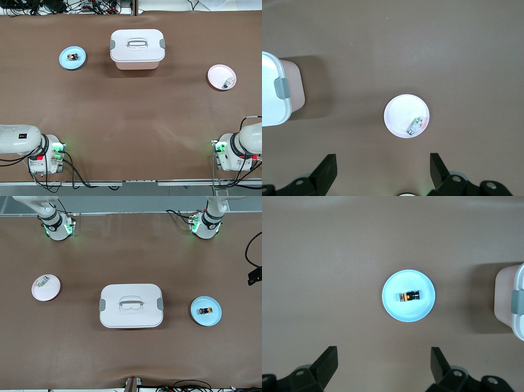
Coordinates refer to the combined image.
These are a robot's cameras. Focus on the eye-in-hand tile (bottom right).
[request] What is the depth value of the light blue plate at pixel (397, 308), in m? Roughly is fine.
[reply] 0.58 m
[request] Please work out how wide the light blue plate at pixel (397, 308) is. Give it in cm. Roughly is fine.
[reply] 19 cm
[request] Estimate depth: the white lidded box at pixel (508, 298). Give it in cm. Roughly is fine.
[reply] 47 cm
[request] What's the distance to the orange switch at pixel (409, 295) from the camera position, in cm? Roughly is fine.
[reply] 53 cm
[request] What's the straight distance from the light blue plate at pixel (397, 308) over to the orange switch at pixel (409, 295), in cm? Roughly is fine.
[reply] 8 cm
